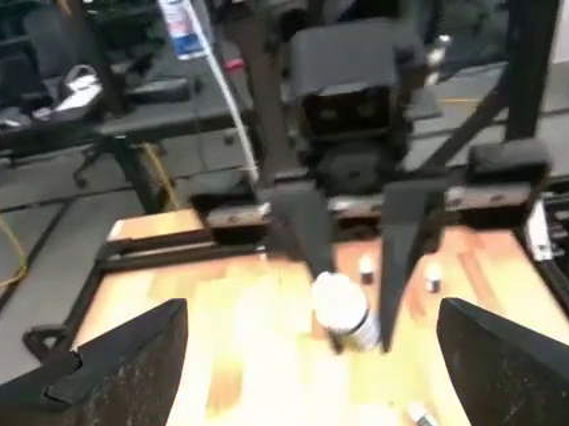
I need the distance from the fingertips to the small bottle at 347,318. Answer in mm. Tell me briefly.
The fingertips are 70 millimetres from the small bottle at 347,318.
